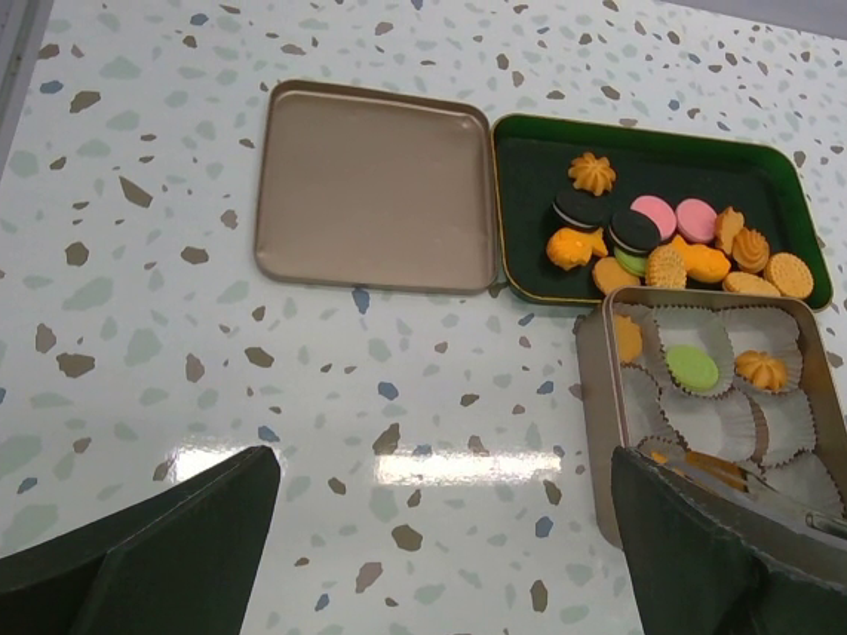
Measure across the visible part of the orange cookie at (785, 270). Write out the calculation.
True size ≈ 4.8 cm
Opposite edges: (771, 256), (809, 294)
Apparent size = √((809 − 771)² + (294 − 256)²) = 54 px
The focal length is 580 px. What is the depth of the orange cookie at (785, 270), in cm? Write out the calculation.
Distance from the camera = focal length × true size ÷ apparent size = 580 × 4.8 ÷ 54 = 51.6 cm
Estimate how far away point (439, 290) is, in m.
0.45
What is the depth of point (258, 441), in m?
0.38
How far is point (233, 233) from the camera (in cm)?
42.9
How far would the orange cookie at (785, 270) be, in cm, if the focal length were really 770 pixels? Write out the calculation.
Distance from the camera = focal length × true size ÷ apparent size = 770 × 4.8 ÷ 54 = 68.4 cm
